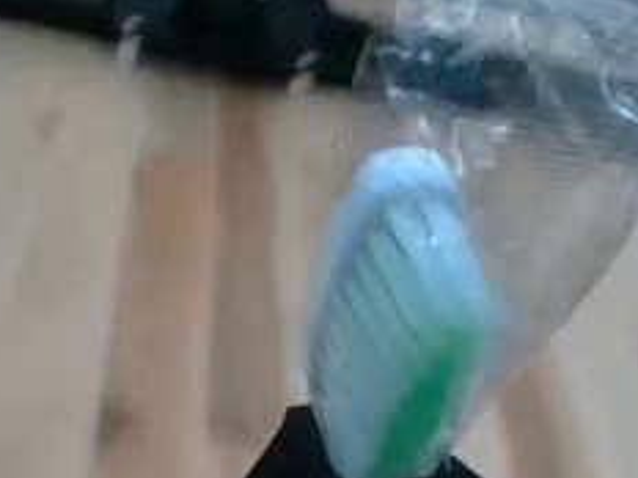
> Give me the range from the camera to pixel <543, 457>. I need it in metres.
around 0.393 metres
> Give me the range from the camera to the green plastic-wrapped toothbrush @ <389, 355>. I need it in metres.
around 0.085 metres
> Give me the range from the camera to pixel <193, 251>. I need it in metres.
around 0.430 metres
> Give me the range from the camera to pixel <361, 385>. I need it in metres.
around 0.087 metres
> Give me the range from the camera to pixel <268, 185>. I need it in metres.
around 0.487 metres
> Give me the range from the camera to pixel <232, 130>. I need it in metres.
around 0.517 metres
